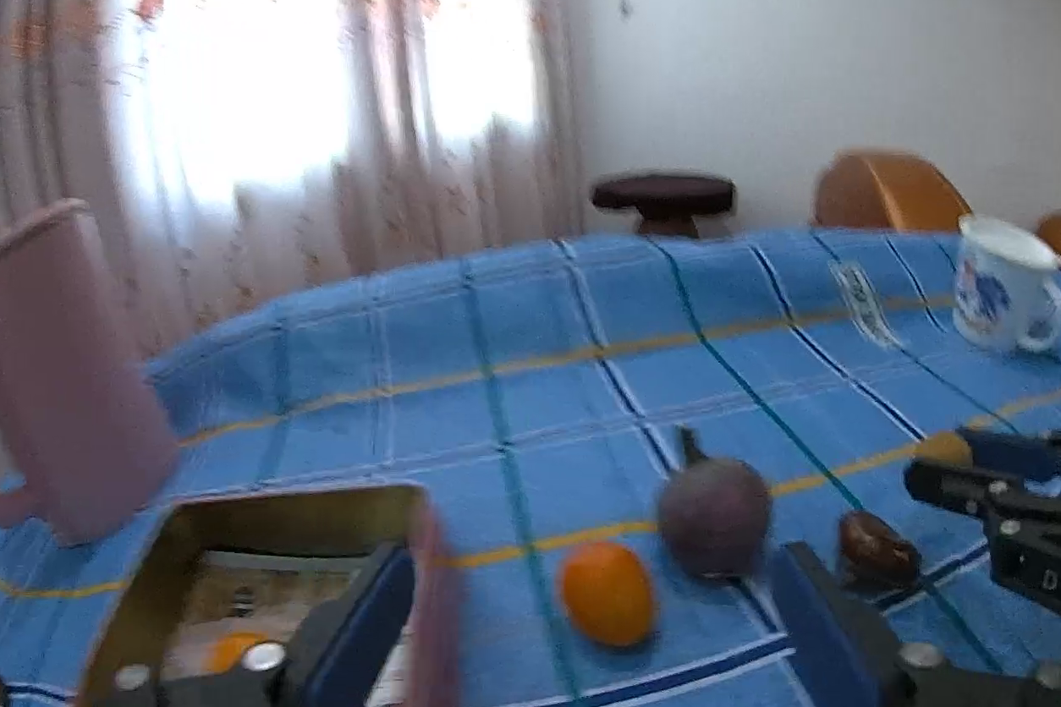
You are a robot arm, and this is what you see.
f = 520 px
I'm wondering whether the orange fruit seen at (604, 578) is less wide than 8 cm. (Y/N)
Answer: Y
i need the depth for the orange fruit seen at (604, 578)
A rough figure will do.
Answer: ~17 cm
